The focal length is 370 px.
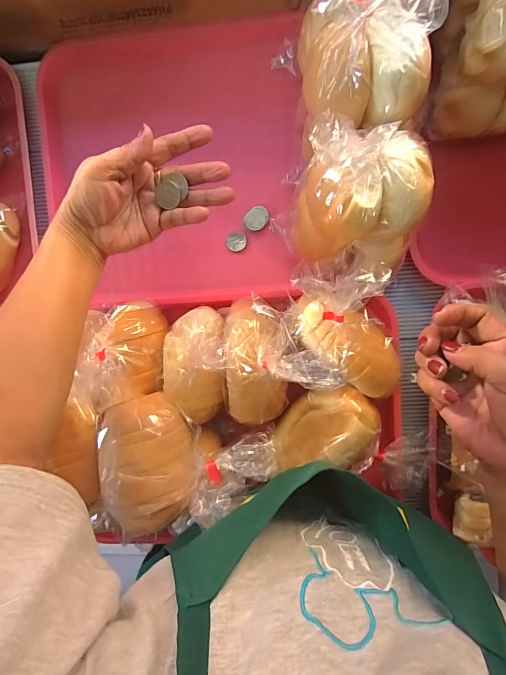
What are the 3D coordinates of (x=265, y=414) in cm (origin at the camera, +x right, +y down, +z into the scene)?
(1.3, 7.9, 38.2)

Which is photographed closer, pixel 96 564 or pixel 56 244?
pixel 96 564

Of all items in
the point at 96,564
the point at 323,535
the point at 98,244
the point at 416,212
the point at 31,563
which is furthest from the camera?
the point at 98,244

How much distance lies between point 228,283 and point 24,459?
0.28 metres

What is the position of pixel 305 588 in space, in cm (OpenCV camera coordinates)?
(3.0, 14.3, 21.2)

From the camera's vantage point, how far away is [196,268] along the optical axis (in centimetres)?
45.1

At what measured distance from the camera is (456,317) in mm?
278

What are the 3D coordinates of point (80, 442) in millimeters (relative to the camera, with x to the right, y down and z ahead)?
(-166, 101, 359)

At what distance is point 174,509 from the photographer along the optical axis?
1.135 feet

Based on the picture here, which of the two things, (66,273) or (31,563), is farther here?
(66,273)

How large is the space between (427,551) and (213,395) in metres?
0.23

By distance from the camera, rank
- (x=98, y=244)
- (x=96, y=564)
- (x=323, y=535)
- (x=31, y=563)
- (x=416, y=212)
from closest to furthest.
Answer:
1. (x=31, y=563)
2. (x=96, y=564)
3. (x=323, y=535)
4. (x=416, y=212)
5. (x=98, y=244)

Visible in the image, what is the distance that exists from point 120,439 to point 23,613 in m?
0.18

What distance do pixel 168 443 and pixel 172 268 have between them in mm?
216

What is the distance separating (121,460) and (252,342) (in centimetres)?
16.0

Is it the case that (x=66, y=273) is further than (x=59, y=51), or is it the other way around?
(x=59, y=51)

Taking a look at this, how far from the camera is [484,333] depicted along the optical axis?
0.28 m

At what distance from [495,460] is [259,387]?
0.20 m

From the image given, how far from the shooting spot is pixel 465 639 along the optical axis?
195 mm

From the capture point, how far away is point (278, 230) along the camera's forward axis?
1.434 feet

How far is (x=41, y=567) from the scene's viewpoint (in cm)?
18.0

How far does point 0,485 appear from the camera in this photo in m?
0.21

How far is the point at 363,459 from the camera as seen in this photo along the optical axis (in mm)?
394
